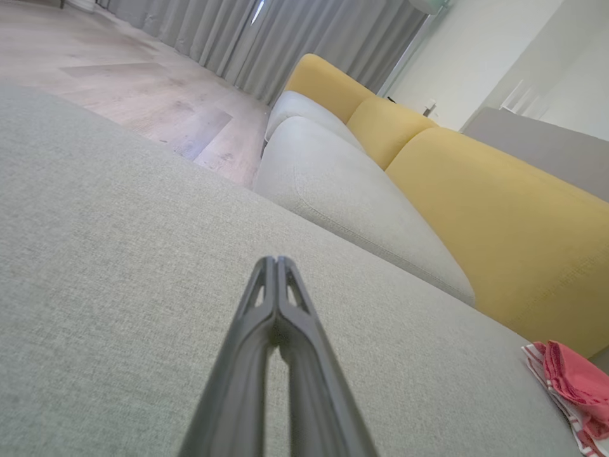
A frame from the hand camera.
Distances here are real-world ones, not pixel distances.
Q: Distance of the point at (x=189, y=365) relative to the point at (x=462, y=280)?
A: 77.5 cm
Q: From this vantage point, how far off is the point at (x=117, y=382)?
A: 13.8 cm
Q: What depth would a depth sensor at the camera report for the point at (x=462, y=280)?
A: 79.3 cm
